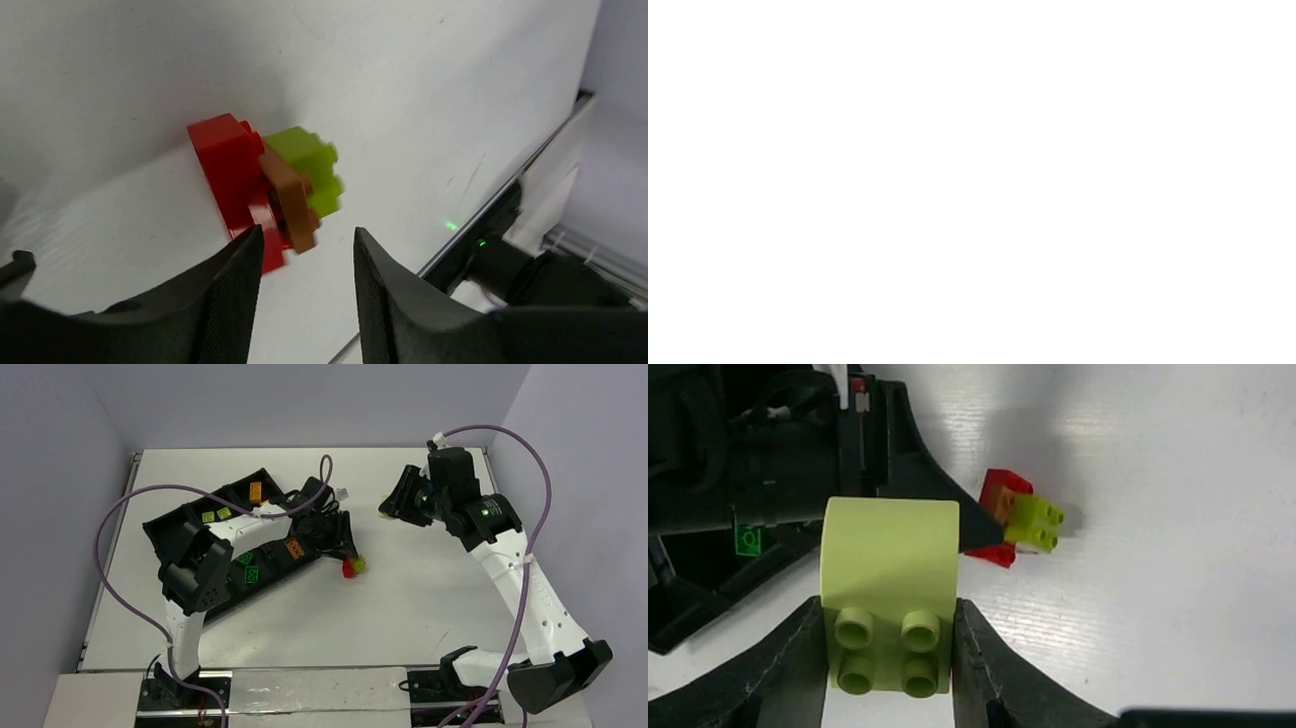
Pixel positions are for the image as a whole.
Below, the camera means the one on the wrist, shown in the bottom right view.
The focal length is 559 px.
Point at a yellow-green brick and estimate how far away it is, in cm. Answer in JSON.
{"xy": [888, 588], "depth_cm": 12.9}
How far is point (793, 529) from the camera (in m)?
0.459
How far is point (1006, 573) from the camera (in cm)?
42.5
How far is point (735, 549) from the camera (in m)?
0.556
